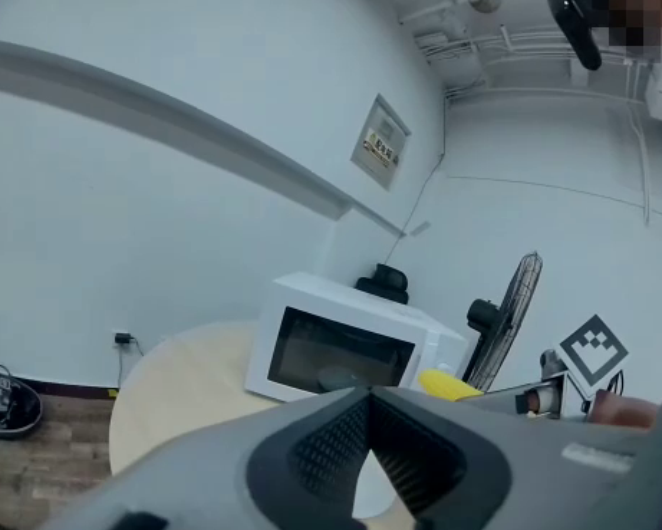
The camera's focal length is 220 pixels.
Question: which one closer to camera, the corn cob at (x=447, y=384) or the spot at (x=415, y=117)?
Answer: Of the corn cob at (x=447, y=384) and the spot at (x=415, y=117), the shallower in depth is the corn cob at (x=447, y=384).

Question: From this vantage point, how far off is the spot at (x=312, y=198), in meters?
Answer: From where the picture was taken, the spot at (x=312, y=198) is about 1.376 meters away.

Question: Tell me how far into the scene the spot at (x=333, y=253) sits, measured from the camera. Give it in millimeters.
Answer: Looking through the camera, the spot at (x=333, y=253) is about 1495 millimeters away.

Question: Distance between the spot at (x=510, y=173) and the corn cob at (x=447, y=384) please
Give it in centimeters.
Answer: Measured in 3D, the distance from the spot at (x=510, y=173) to the corn cob at (x=447, y=384) is 190.6 centimeters.

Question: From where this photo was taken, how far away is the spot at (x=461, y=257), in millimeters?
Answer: Seen from the camera, the spot at (x=461, y=257) lies at a depth of 1501 millimeters.

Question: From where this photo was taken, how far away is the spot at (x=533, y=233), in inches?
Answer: The estimated depth of the spot at (x=533, y=233) from the camera is 44.8 inches.

